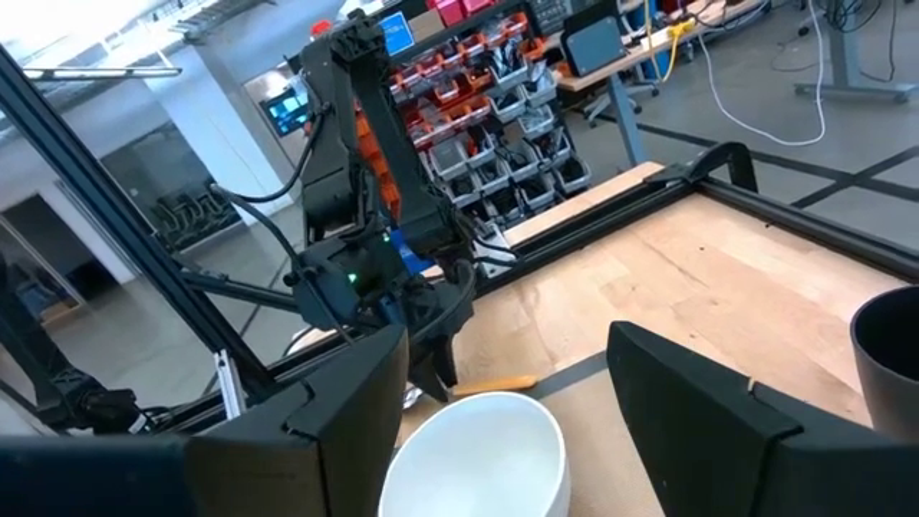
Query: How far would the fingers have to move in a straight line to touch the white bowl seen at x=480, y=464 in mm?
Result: 341 millimetres
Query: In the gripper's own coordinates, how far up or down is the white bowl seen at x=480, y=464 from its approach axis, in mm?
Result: 256 millimetres down
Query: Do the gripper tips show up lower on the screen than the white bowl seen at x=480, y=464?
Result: no
